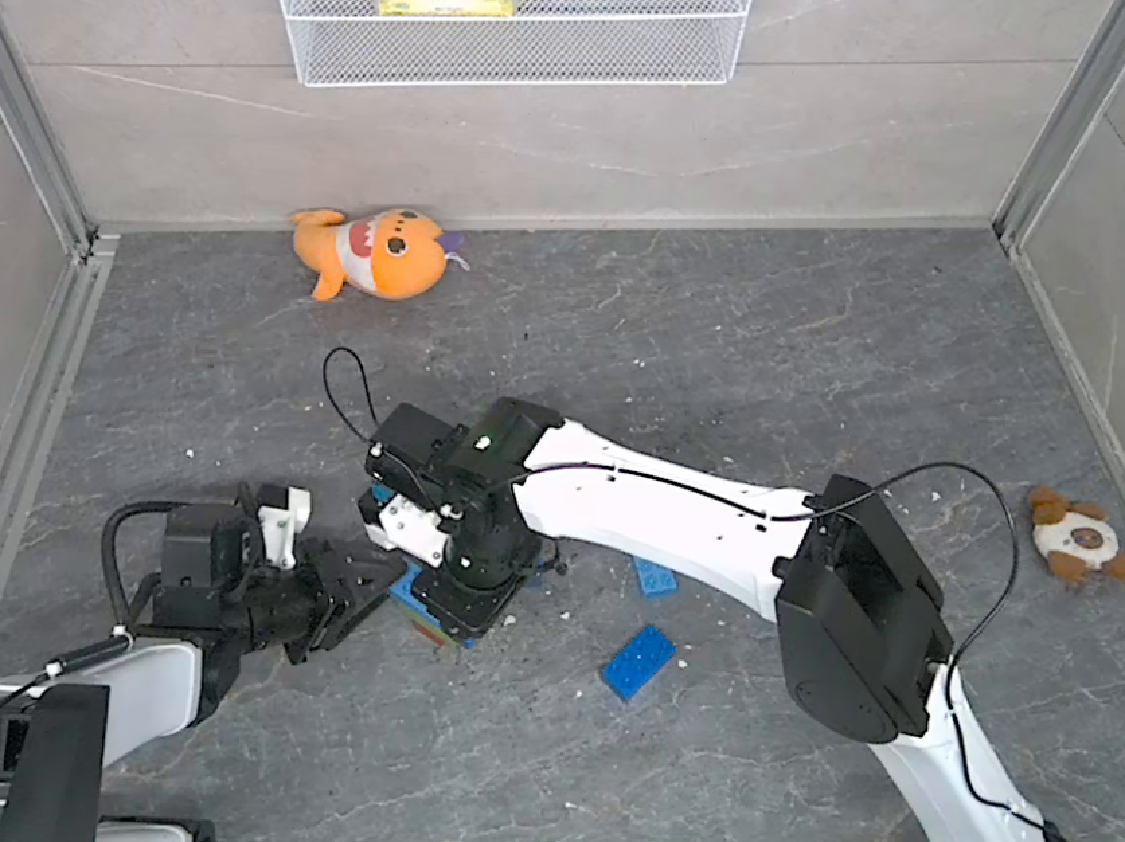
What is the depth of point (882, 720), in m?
0.53
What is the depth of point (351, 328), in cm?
113.4
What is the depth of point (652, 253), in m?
1.21
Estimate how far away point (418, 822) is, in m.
0.81
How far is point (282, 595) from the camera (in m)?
0.79
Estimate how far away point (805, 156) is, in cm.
119.4
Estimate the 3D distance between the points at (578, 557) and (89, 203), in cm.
76.3
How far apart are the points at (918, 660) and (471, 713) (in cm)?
43.1
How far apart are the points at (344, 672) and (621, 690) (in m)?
0.25
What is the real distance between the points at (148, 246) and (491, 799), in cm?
77.1
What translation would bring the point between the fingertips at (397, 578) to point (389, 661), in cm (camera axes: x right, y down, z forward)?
-0.8, 7.8, 0.7
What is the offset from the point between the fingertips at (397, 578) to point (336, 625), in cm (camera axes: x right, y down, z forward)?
-4.2, 1.8, -7.6
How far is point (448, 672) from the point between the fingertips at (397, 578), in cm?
9.6
